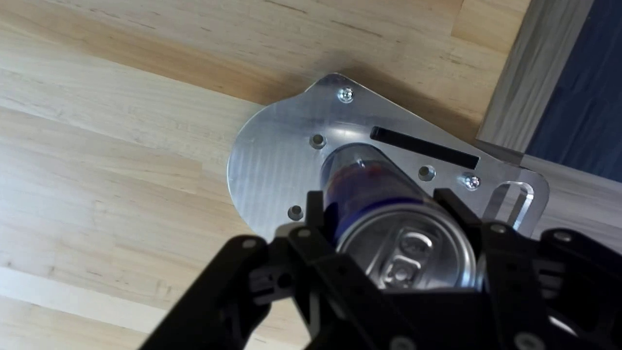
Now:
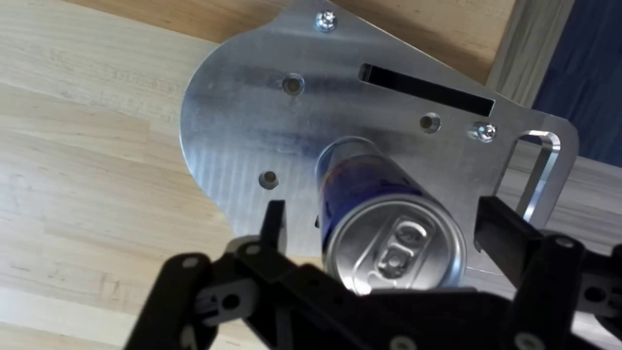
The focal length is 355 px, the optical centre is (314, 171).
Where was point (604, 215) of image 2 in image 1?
[606, 228]
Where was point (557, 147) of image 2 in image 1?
[530, 195]
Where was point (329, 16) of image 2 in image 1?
[348, 92]
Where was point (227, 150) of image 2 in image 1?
[264, 189]
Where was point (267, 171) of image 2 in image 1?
[294, 205]
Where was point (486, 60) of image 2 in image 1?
[475, 121]
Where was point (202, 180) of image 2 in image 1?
[243, 211]
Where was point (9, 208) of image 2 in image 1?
[89, 226]
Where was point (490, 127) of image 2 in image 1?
[474, 179]
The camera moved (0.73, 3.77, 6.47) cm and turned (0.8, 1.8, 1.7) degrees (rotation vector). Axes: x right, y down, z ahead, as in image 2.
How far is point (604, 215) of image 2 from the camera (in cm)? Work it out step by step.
Same point in image 1: (606, 228)
Lens distortion: small
Without the rotation = (606, 228) rotated by (-0.8, -1.8, -1.7) degrees = (590, 223)
Disparity in x = 590 - 604 = -14 px
Pixels from centre = 590 - 314 = 276 px
Depth = (focal length × move right - pixels from centre × move ahead) / disparity = (355 × 0.73 - 276 × 6.47) / (-14) = (259.15 - 1785.72) / (-14) = -1526.57 / (-14) = 109.0 cm
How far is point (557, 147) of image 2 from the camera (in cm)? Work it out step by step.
Same point in image 1: (530, 195)
Lens distortion: small
Without the rotation = (530, 195) rotated by (-0.8, -1.8, -1.7) degrees = (516, 193)
Disparity in y = 193 - 147 = 46 px
Pixels from centre = 193 - 171 = 22 px
Depth = (focal length × move down - pixels from centre × move ahead) / disparity = (355 × 3.77 - 22 × 6.47) / 46 = (1338.35 - 142.34) / 46 = 1196.01 / 46 = 26.0 cm
